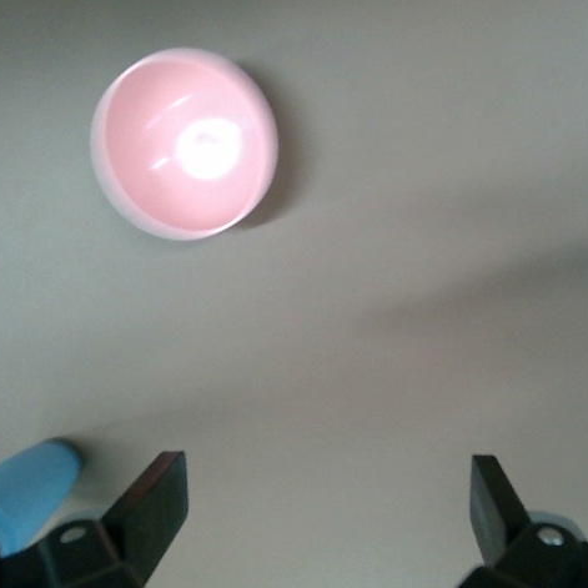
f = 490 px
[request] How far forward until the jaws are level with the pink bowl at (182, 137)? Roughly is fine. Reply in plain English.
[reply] 0.26 m from the fingertips.
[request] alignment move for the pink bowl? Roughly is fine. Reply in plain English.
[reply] Jog 0.14 m left and 0.16 m up.
